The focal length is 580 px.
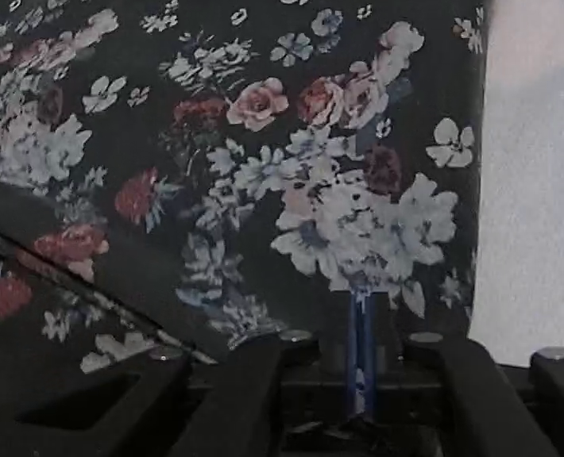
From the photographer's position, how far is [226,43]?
0.790 ft

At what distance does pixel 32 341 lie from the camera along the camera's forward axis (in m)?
0.178

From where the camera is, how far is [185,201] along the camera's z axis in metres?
0.202

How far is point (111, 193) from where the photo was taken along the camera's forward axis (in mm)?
211

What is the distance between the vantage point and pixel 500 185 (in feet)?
0.632

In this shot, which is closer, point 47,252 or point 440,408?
point 440,408

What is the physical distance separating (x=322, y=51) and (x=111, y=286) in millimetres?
118

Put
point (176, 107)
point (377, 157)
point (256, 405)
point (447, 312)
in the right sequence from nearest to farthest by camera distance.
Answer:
point (256, 405)
point (447, 312)
point (377, 157)
point (176, 107)

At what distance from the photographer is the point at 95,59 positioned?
25.2 centimetres

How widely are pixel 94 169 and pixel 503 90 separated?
0.157 metres

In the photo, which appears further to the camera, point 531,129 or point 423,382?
point 531,129

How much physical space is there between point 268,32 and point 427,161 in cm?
9.4

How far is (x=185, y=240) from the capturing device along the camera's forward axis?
19.3 centimetres

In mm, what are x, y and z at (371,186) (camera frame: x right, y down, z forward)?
(28, -13, 189)

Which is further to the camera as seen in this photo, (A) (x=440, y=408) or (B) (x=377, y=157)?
(B) (x=377, y=157)

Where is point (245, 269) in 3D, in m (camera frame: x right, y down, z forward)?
(-0.011, 0.012, 0.182)

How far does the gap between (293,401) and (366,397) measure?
0.045 feet

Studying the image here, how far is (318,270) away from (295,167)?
0.040m

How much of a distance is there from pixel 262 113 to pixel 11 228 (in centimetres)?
9.8

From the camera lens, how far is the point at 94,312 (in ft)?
0.582

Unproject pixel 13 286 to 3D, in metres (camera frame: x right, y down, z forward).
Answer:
(-0.089, 0.020, 0.186)

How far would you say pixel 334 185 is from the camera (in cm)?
19.2

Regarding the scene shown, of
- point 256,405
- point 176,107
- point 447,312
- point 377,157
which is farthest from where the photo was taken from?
point 176,107
